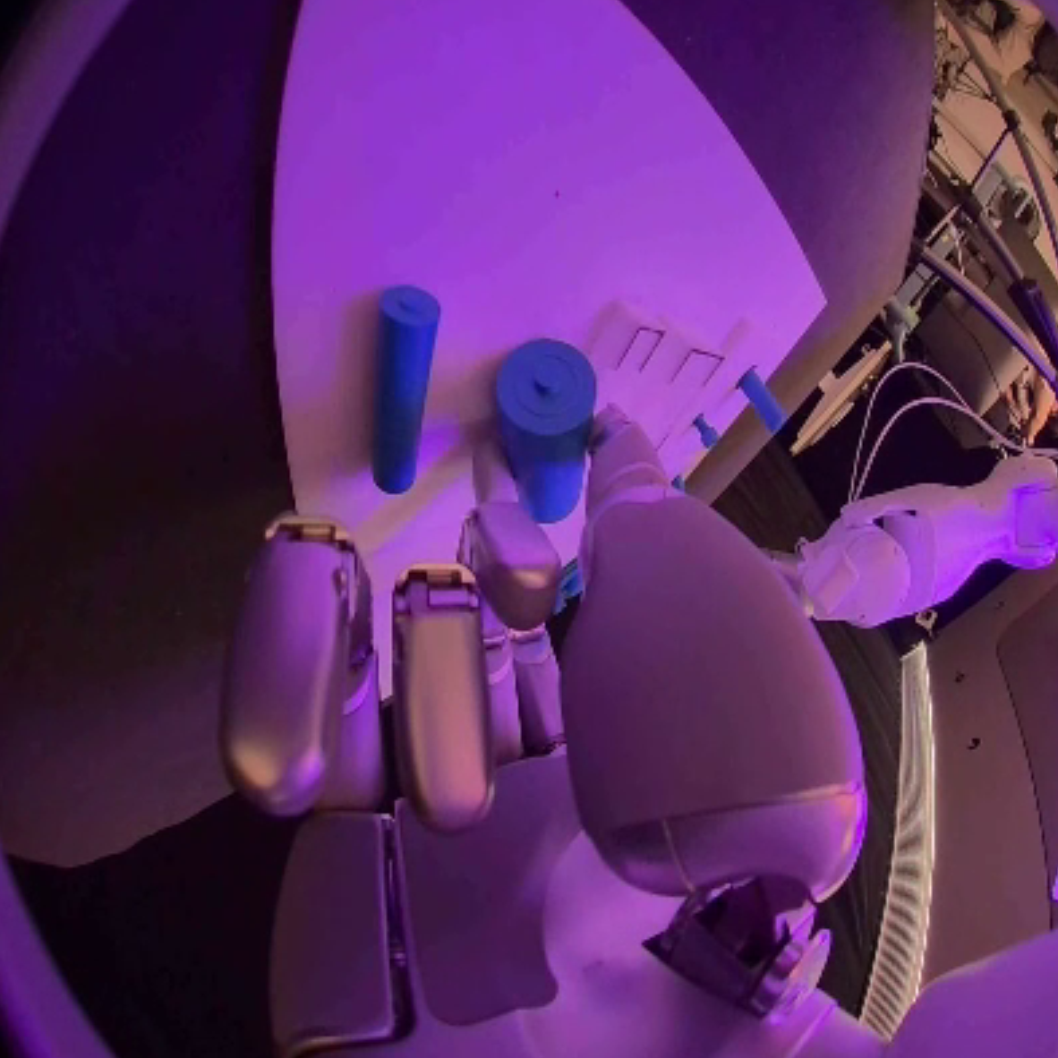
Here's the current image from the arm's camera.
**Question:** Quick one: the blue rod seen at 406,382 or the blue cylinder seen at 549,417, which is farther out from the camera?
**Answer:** The blue cylinder.

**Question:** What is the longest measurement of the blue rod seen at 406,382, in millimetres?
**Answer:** 48 mm.

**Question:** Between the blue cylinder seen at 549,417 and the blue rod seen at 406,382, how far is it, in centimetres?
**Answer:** ~4.4 cm

